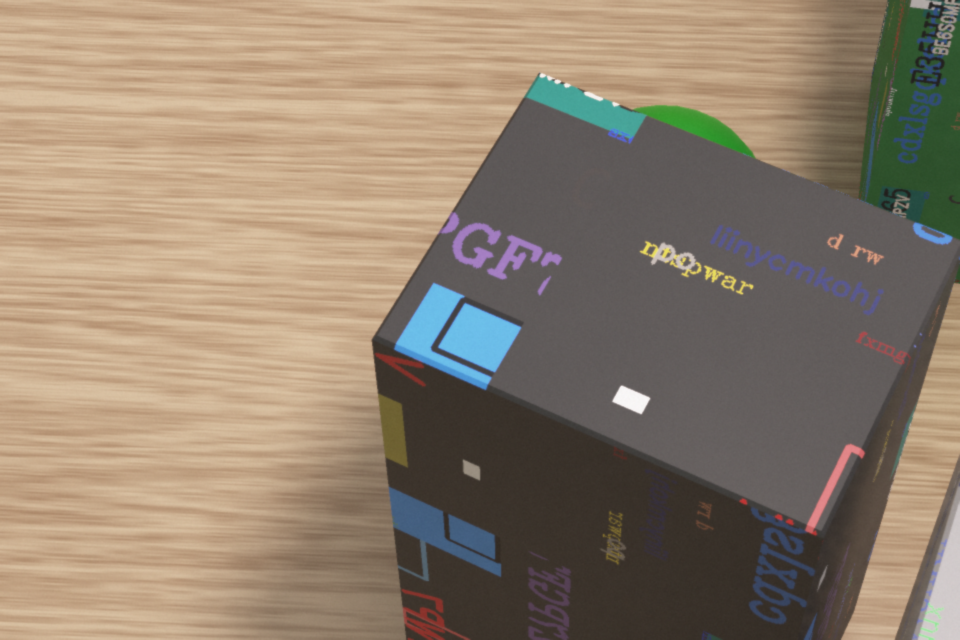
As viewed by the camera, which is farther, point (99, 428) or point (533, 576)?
point (99, 428)

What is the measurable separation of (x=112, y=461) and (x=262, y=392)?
43mm

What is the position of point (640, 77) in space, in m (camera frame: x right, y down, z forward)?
(0.047, -0.070, 0.649)

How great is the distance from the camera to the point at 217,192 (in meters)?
0.631

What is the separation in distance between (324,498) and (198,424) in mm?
41

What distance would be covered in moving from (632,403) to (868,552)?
5.51 inches

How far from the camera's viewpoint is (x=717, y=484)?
390mm

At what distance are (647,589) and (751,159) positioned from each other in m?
0.086

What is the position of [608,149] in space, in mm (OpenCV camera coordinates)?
(25, -33, 428)

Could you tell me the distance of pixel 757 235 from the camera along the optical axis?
16.42 inches

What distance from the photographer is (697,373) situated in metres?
0.402

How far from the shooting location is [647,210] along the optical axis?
0.421 m

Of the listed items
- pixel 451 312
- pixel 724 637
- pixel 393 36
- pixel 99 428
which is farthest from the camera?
pixel 393 36

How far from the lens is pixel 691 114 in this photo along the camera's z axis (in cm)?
57.9

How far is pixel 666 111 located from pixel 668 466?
0.203 meters

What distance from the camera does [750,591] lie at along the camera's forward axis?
0.416 metres

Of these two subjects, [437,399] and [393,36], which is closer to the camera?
[437,399]

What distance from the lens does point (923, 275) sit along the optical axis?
16.22 inches

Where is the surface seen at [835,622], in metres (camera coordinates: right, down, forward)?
(0.081, 0.069, 0.509)

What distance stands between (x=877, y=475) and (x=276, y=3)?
11.40 inches

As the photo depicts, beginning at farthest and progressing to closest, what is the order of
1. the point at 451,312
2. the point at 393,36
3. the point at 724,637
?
the point at 393,36, the point at 724,637, the point at 451,312

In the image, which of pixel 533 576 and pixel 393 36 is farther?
pixel 393 36

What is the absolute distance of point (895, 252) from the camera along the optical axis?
415mm
